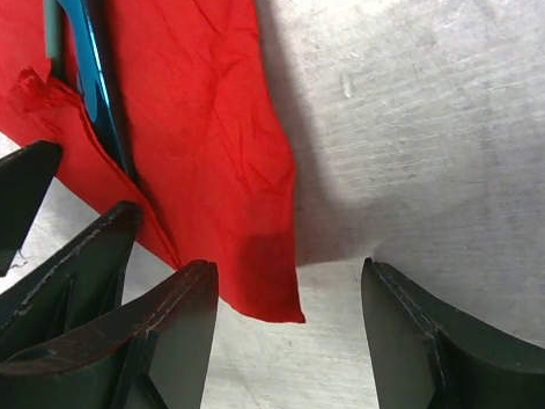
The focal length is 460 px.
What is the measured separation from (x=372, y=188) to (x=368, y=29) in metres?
0.05

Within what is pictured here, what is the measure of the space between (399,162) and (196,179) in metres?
0.08

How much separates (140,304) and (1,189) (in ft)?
0.49

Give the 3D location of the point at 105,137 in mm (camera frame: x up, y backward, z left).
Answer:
(28, -192, 69)

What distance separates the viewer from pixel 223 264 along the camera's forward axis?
0.18 m

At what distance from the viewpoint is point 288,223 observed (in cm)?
14.7

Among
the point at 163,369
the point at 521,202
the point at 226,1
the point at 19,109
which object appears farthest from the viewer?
the point at 19,109

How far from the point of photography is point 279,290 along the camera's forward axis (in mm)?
155

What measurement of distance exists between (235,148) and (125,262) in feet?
0.27

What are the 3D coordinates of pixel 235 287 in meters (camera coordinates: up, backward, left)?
(-0.032, -0.173, 0.014)

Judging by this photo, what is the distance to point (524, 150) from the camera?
10.9 centimetres

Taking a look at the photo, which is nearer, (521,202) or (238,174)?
(521,202)

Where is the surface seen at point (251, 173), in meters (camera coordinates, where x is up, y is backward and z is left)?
(0.010, -0.154, 0.007)

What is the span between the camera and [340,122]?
136mm

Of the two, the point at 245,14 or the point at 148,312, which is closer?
the point at 148,312

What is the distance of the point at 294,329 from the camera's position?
0.618 ft

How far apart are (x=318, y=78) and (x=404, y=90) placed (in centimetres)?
2.6

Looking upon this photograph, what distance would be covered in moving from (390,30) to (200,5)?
0.206ft

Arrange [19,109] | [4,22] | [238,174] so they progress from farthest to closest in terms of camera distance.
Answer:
[19,109] → [4,22] → [238,174]

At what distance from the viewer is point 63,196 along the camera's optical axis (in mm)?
253

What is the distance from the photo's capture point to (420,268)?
0.461ft

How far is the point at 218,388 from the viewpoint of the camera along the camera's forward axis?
0.24 m

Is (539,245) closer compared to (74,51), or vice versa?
(539,245)
